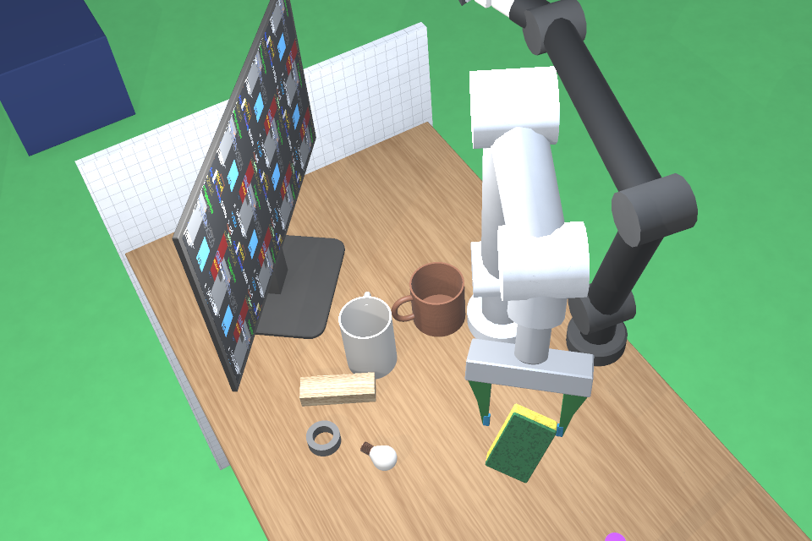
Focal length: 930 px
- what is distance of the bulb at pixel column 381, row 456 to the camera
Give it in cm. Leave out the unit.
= 137
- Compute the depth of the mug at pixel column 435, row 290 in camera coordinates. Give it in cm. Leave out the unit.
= 158
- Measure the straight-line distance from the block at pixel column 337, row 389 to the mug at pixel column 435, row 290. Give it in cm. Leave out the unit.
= 25
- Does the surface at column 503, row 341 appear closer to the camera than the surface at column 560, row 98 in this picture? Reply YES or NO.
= YES
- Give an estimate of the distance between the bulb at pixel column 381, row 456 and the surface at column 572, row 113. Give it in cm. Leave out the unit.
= 200
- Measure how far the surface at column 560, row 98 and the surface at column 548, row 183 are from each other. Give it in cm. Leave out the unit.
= 220
